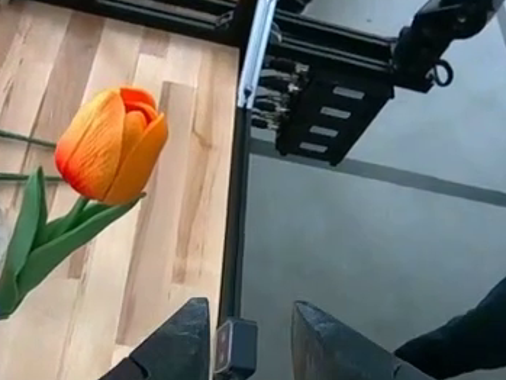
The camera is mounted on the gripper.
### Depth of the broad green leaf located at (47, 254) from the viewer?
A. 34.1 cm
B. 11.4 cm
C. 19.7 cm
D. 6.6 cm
C

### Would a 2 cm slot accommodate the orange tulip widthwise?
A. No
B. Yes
A

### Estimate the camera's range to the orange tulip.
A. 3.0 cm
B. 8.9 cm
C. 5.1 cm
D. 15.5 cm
D

